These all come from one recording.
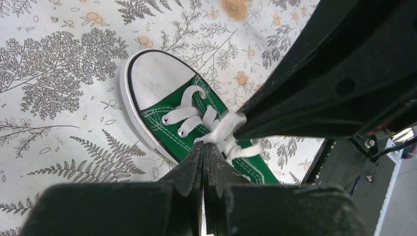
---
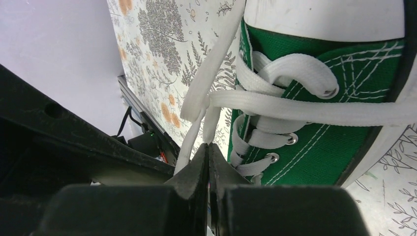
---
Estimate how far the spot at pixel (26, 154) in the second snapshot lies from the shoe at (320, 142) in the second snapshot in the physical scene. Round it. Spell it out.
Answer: Six inches.
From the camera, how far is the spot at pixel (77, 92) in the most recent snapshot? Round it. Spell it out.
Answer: Twenty-five inches.
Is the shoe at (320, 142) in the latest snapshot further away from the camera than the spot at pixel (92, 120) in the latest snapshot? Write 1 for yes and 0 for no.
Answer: 0
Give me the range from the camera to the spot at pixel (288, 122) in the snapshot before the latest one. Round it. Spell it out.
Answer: Five inches.
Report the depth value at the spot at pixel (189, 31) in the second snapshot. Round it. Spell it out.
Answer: Nine inches.
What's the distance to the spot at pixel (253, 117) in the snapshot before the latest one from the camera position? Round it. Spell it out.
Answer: Five inches.
